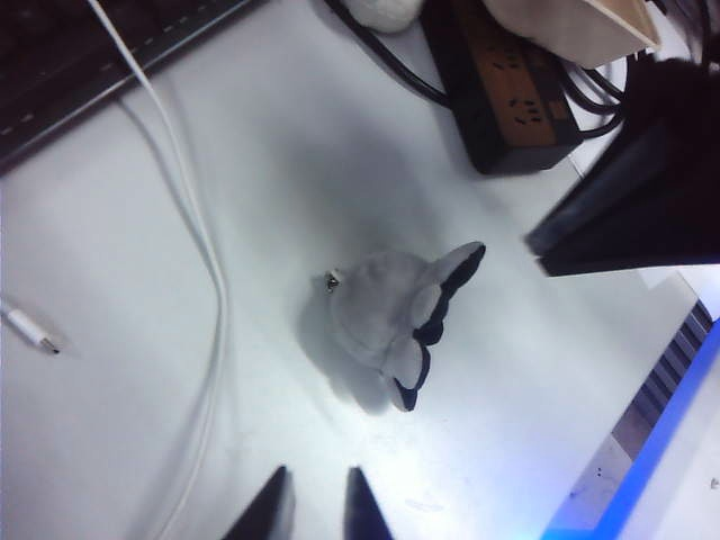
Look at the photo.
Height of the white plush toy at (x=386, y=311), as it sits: 0.06 m.
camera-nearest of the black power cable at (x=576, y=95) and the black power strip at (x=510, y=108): The black power strip.
